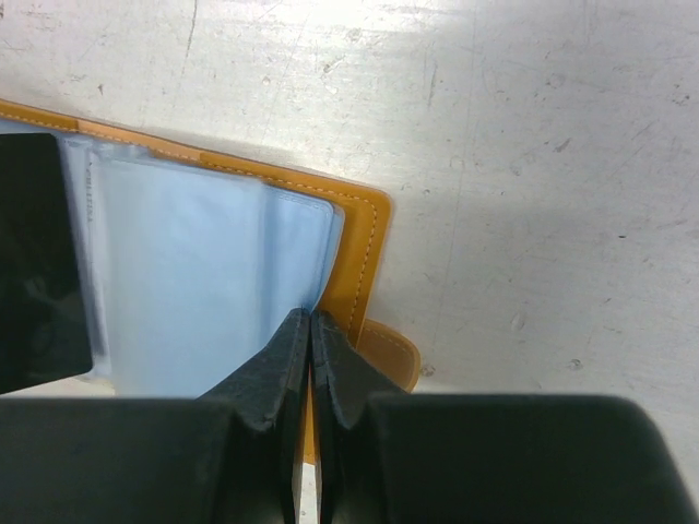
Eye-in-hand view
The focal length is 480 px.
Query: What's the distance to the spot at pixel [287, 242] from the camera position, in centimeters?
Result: 13.8 cm
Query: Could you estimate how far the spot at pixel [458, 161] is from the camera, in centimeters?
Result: 12.9 cm
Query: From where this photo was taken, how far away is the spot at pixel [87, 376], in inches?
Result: 6.9 in
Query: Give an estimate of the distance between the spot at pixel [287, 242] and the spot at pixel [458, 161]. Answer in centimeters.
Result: 5.3 cm
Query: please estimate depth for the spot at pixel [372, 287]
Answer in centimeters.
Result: 14.7 cm
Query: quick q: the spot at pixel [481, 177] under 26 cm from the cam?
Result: yes
